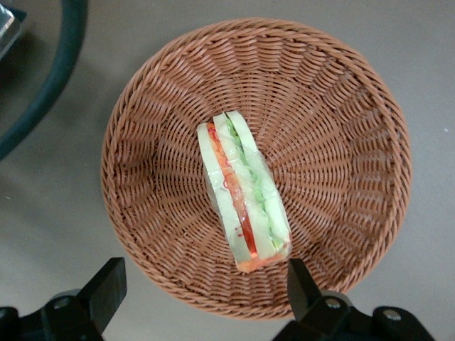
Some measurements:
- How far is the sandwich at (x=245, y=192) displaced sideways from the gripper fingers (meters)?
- Around 0.025 m to the right.
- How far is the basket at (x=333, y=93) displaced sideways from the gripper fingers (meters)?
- Around 0.115 m to the right.
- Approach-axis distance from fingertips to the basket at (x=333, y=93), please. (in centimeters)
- Something like 12.4 cm.
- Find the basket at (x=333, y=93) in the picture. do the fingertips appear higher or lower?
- The fingertips are lower in the picture.
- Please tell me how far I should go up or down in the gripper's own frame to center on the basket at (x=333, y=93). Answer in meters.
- It's 0.112 m up in the gripper's frame.
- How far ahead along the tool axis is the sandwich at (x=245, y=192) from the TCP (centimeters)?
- Close to 6.3 cm.
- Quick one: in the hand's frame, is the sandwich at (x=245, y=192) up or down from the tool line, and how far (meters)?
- You'd move 0.028 m up.
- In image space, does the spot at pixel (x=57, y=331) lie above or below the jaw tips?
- The spot at pixel (x=57, y=331) appears below the jaw tips in the frame.
